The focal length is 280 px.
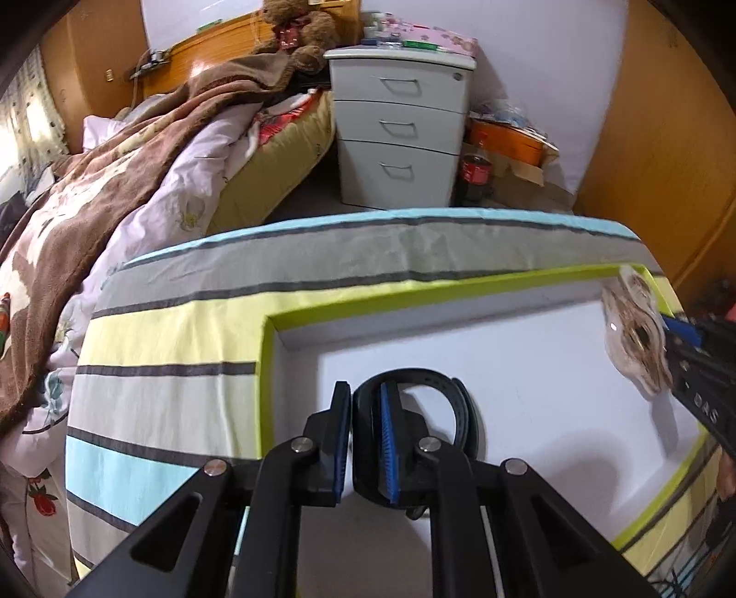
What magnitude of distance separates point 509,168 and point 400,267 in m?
0.970

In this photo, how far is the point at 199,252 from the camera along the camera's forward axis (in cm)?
18.8

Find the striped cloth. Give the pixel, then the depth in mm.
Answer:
(184, 350), 145 mm

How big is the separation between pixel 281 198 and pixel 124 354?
0.611 metres

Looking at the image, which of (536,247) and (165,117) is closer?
(536,247)

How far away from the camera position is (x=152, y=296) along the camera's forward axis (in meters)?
0.169

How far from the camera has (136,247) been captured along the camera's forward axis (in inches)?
11.46

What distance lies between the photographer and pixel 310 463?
70 mm

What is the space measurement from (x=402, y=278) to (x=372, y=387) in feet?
0.240

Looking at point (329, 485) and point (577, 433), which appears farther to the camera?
point (577, 433)

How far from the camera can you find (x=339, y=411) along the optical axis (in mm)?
94

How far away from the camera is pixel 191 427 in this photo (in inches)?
4.79

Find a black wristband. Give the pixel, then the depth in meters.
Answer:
(460, 405), 0.120 meters

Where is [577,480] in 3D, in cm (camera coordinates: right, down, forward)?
(11.4, 8.7, 9.9)

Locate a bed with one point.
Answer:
(115, 184)

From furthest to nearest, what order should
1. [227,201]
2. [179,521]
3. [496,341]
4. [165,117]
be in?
[165,117], [227,201], [496,341], [179,521]

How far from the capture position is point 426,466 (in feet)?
0.225

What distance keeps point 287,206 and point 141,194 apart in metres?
0.640

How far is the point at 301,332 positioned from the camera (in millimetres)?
131

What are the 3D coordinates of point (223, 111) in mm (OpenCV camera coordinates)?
(-323, -474, 465)
